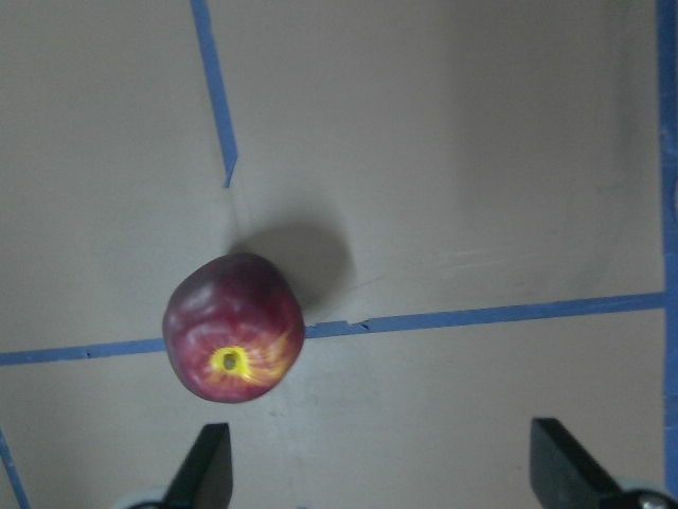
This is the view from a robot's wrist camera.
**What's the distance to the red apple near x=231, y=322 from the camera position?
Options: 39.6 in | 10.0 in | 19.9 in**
10.0 in

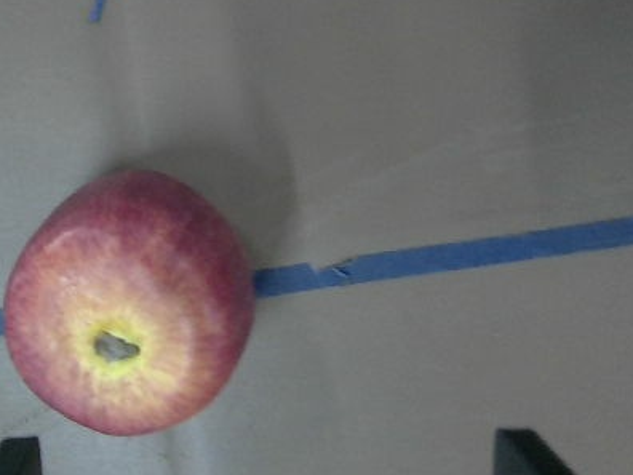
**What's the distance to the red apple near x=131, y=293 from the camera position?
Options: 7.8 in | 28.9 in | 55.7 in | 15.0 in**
7.8 in

